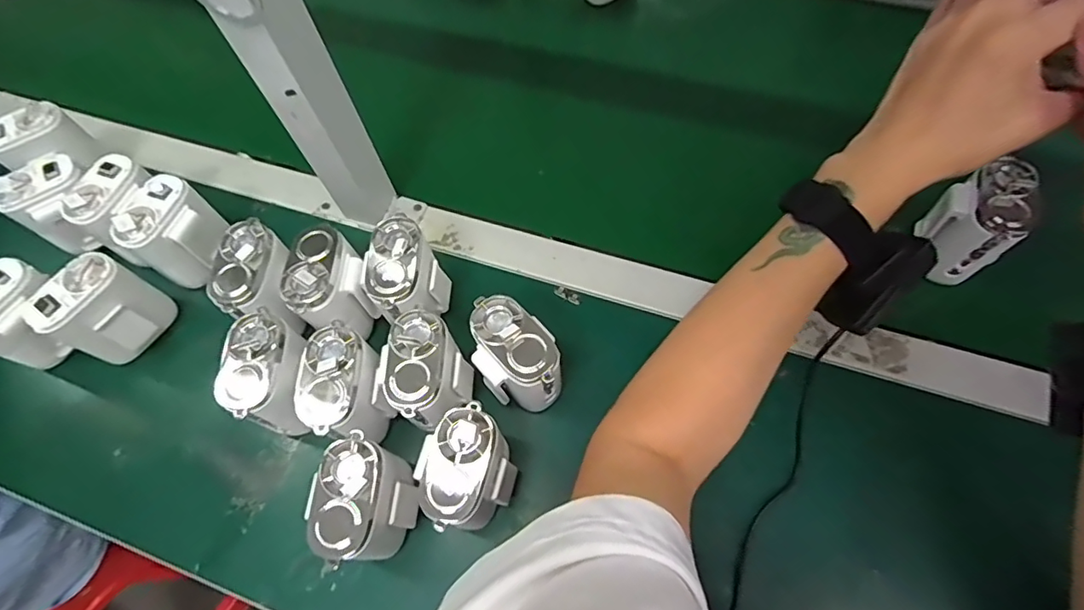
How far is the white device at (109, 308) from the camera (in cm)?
42.4
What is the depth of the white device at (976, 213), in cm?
41.3
